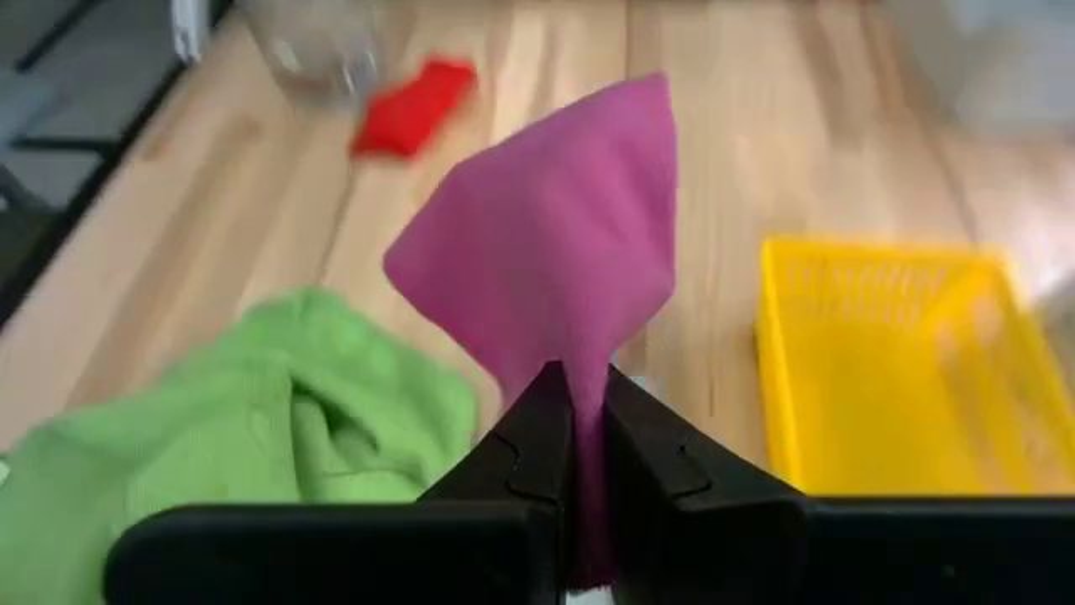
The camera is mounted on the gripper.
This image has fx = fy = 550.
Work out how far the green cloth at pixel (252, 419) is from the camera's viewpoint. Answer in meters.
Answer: 0.231 m
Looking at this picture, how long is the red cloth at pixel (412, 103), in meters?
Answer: 0.115 m
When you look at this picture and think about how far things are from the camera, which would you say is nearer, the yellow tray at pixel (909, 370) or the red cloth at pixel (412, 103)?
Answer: the yellow tray
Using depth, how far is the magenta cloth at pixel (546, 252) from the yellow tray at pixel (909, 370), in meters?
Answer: 0.263 m
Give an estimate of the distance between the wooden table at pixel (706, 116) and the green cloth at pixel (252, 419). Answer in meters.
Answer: 0.351 m
